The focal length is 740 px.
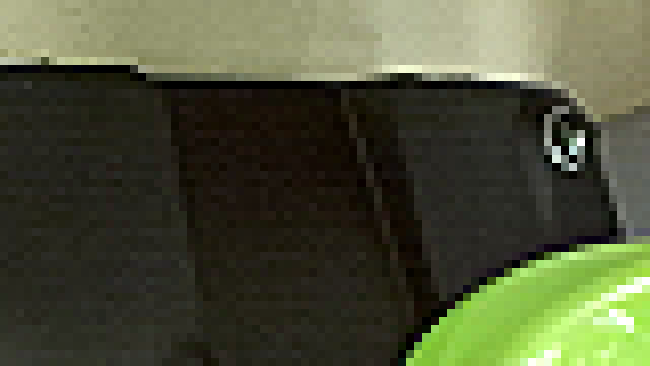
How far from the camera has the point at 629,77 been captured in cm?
128.9

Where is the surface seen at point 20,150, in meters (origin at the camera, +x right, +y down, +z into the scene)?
(-0.183, -0.020, 0.426)

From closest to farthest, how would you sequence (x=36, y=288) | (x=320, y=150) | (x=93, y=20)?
(x=36, y=288)
(x=320, y=150)
(x=93, y=20)

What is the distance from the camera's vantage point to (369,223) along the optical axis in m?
0.587

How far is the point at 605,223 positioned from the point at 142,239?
1.411ft

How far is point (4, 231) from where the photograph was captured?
0.408 metres

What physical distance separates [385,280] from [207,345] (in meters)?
0.183

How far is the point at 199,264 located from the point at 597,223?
0.371 metres

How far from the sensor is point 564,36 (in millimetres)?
1217

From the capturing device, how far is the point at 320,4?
3.163 feet

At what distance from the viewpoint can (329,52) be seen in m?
0.956

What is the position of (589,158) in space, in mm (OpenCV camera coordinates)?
(230, -20, 692)

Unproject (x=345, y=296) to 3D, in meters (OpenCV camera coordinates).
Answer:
(0.014, 0.085, 0.549)

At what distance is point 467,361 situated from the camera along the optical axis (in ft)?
0.464

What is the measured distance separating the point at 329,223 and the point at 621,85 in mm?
868

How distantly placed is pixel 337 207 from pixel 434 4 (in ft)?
1.908

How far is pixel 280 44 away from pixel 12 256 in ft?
1.857

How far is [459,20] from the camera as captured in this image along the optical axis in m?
1.096

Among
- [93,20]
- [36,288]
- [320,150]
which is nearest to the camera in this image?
[36,288]

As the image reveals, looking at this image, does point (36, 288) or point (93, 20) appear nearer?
point (36, 288)

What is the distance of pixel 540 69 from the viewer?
1.165 m

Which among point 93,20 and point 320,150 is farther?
point 93,20
